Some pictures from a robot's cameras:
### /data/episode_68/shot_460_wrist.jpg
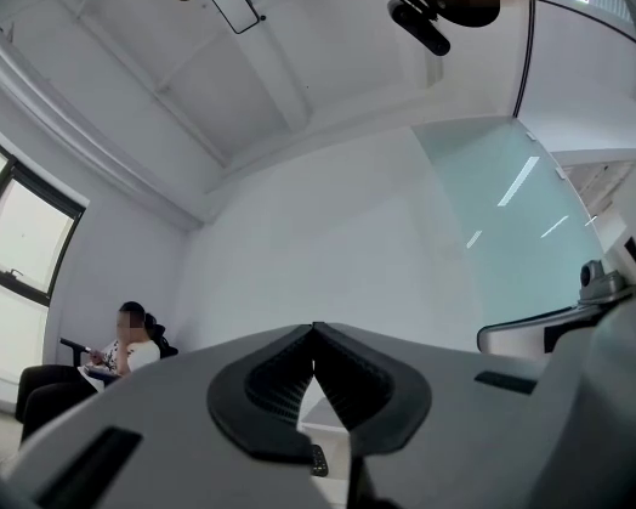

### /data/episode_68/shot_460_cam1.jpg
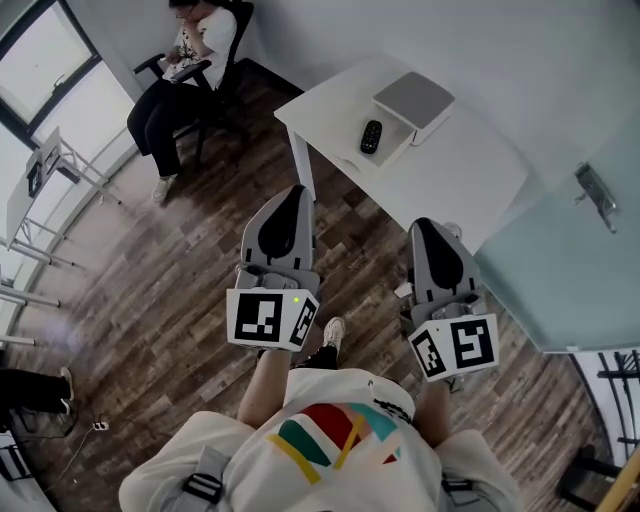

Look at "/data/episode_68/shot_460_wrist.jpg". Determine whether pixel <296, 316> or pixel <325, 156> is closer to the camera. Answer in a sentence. That would be pixel <296, 316>.
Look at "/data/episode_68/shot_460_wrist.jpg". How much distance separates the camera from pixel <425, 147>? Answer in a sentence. I'd estimate 99.2 cm.
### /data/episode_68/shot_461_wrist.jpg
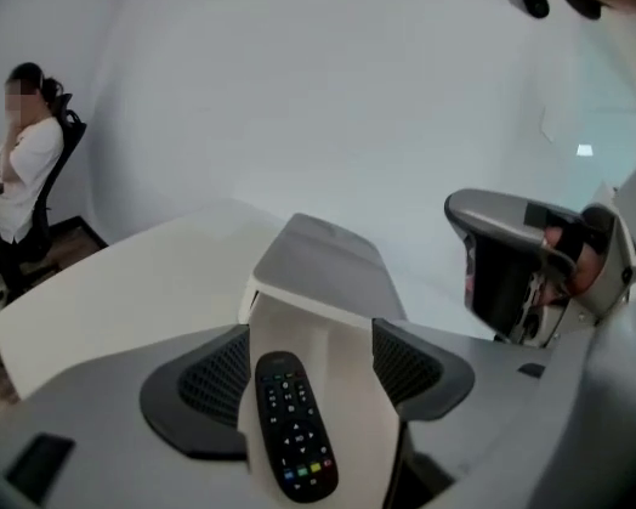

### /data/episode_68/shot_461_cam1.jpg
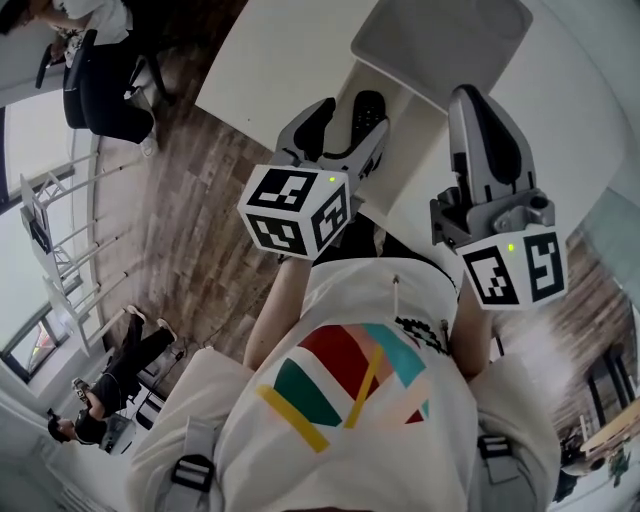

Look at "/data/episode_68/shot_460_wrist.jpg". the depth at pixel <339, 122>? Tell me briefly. Maybe 170.0 cm.
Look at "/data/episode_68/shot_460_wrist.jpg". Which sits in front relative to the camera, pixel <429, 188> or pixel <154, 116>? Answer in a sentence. Pixel <429, 188> sits closer.
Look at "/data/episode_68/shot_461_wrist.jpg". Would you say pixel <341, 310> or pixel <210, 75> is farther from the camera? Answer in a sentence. That would be pixel <210, 75>.
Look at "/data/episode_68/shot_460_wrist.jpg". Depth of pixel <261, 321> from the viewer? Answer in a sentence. I'd estimate 106.3 cm.
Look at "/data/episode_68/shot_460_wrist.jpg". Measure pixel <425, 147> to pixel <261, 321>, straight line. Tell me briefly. Straight line: 152.3 cm.
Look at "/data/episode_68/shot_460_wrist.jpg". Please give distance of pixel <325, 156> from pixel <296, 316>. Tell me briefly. approx 124.4 cm
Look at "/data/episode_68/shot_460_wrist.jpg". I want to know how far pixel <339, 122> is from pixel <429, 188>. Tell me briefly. Roughly 136.0 cm.
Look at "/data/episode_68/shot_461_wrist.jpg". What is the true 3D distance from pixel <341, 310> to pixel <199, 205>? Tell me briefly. Close to 63.6 cm.
